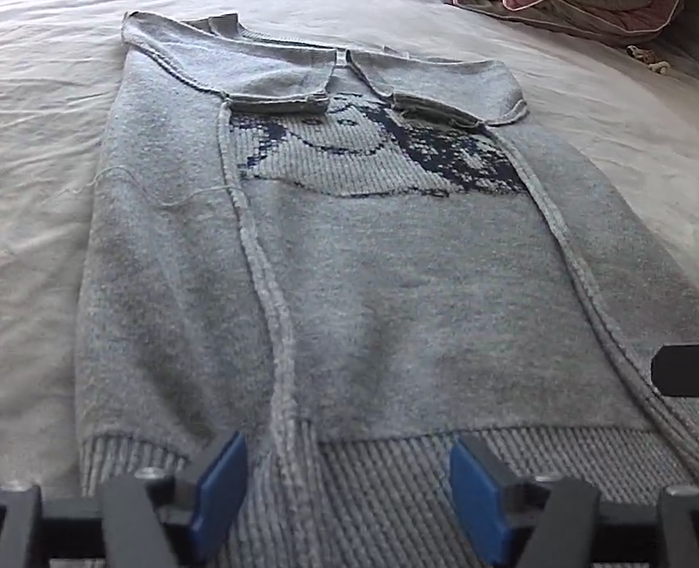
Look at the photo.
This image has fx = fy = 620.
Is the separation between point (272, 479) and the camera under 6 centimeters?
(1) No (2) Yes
(1) No
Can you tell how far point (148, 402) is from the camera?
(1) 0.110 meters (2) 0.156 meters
(2) 0.156 meters
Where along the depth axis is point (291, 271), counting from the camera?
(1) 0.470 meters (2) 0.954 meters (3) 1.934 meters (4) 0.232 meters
(4) 0.232 meters
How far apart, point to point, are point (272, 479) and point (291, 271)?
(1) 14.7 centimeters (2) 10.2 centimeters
(2) 10.2 centimeters
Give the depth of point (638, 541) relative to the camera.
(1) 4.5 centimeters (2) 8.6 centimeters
(2) 8.6 centimeters
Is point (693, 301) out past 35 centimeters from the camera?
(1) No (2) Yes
(1) No
